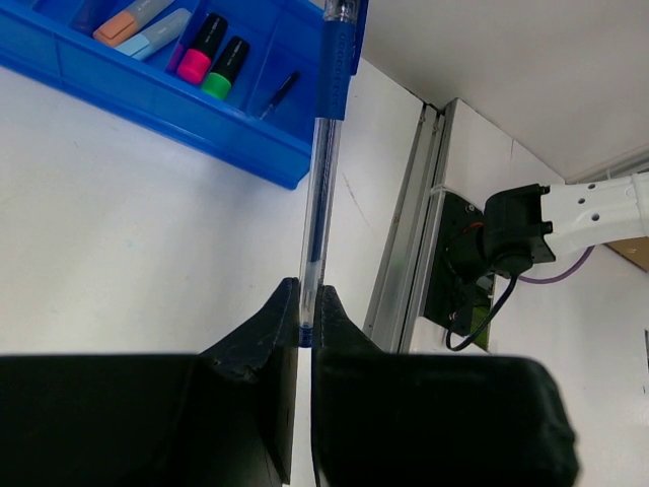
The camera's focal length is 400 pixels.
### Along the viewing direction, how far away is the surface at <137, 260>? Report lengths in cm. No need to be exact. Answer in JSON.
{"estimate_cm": 36}

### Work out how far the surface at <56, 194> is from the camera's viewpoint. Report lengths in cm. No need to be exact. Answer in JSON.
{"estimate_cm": 35}

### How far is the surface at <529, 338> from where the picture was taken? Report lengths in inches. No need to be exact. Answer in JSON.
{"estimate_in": 23}

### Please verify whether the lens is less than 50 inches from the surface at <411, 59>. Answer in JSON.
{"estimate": true}

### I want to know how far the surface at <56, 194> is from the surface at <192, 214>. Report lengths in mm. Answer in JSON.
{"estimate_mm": 117}

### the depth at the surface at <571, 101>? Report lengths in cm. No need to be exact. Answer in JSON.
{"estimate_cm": 62}

